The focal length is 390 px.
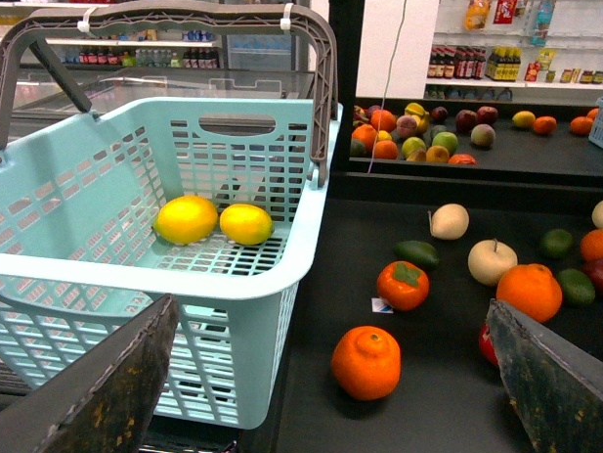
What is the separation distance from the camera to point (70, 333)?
0.27m

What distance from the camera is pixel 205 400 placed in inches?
11.56

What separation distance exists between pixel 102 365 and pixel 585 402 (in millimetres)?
90

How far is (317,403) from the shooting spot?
51.4 cm

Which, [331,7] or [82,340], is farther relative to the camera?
[331,7]

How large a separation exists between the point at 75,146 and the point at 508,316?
432 millimetres

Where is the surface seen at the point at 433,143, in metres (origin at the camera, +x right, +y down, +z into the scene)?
(0.434, -0.274, 1.284)

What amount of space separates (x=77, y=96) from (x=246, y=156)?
21.3cm

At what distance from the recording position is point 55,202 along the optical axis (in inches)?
14.68

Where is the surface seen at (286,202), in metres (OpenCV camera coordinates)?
(-0.021, -0.035, 0.558)

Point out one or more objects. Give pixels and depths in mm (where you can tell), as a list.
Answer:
- orange [366, 361]: 490 mm
- light teal basket [181, 274]

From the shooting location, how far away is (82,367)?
7.1 cm

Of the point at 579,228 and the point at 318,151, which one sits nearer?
the point at 318,151

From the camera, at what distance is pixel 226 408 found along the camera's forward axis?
0.994ft

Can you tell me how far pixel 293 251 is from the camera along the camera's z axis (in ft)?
0.69

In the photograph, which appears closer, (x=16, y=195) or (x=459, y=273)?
(x=16, y=195)

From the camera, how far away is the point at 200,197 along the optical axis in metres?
0.56

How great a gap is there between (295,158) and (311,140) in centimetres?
25.3
